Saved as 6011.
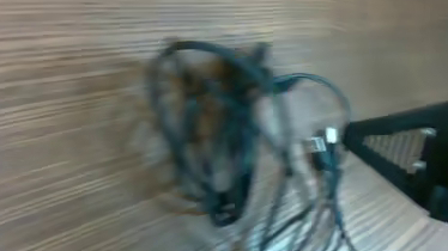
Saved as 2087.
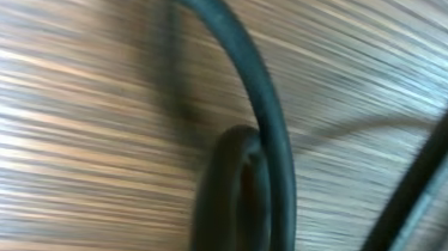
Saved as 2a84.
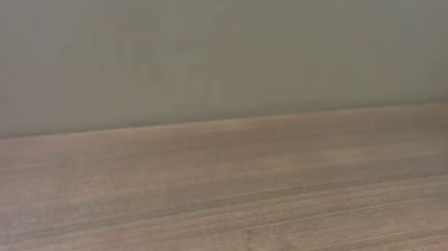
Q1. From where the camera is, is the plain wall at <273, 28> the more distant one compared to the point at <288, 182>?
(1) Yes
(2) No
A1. 1

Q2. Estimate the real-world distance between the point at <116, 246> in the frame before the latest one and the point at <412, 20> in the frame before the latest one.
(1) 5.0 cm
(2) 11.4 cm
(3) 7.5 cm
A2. 3

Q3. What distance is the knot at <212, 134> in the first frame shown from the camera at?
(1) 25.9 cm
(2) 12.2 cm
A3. 1

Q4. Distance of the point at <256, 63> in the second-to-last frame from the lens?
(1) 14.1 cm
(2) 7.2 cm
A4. 2

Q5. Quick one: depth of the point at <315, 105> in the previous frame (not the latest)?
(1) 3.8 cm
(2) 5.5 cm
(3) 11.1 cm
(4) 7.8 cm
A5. 4

